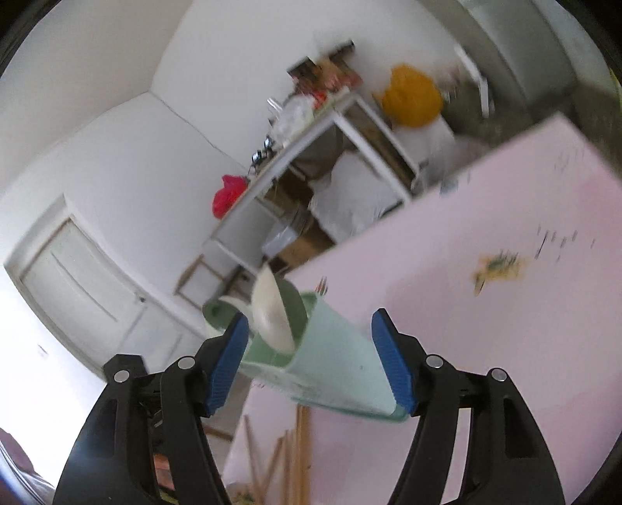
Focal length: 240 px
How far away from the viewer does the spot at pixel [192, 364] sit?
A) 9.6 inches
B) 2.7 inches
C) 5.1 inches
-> B) 2.7 inches
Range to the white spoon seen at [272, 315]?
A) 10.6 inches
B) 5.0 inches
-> B) 5.0 inches
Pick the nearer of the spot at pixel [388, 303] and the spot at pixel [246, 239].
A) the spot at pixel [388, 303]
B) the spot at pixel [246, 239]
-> A) the spot at pixel [388, 303]
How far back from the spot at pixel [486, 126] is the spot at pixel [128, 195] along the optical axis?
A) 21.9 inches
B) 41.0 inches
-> A) 21.9 inches
